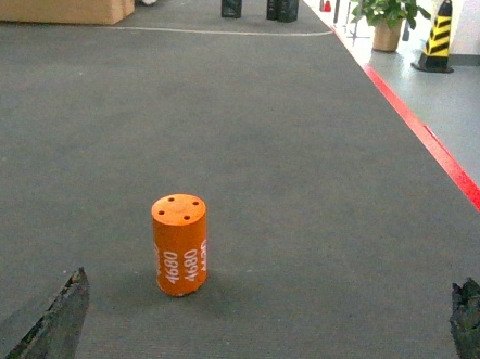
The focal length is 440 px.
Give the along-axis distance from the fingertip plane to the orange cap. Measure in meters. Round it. 0.20m
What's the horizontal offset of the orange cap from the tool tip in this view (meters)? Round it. Left 0.05m
